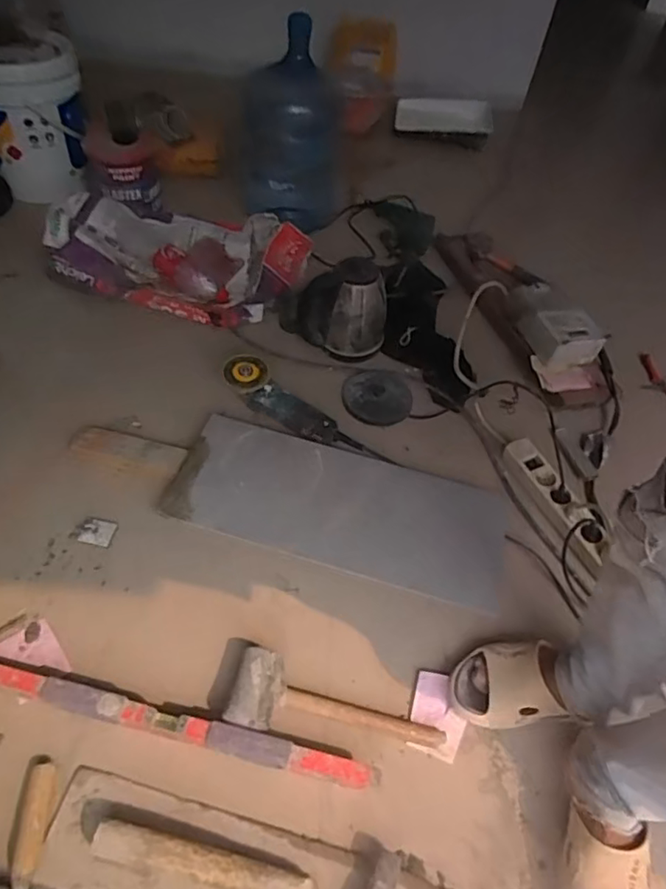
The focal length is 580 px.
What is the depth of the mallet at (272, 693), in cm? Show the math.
Opposite edges: (234, 679), (439, 746)
True size ≈ 31.2 cm
Size in the image = √((439 − 234)² + (746 − 679)²) = 216 px
Depth = focal length × true size ÷ size in the image = 580 × 31.2 ÷ 216 = 83.8 cm
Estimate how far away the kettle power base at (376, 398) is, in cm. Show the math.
Opposite edges: (341, 396), (412, 396)
True size ≈ 15.7 cm
Size in the image = 412 − 341 = 71 px
Depth = focal length × true size ÷ size in the image = 580 × 15.7 ÷ 71 = 128.3 cm
